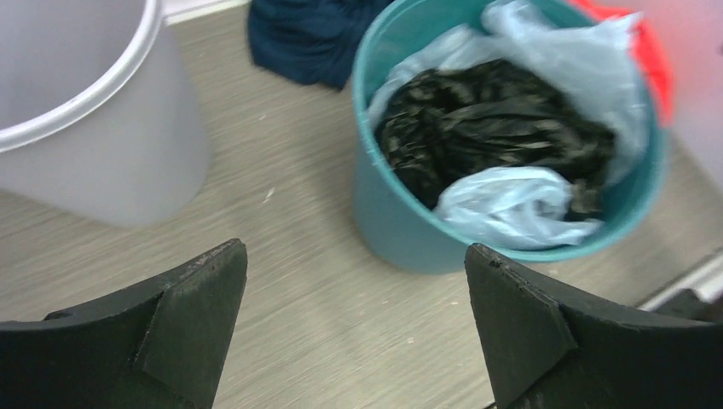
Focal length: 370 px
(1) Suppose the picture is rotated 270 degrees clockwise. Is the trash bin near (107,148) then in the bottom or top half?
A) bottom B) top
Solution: A) bottom
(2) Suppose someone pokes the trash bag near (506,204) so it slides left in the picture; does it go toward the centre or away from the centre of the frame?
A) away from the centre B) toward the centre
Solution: B) toward the centre
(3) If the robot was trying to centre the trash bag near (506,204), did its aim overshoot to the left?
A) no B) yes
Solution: B) yes
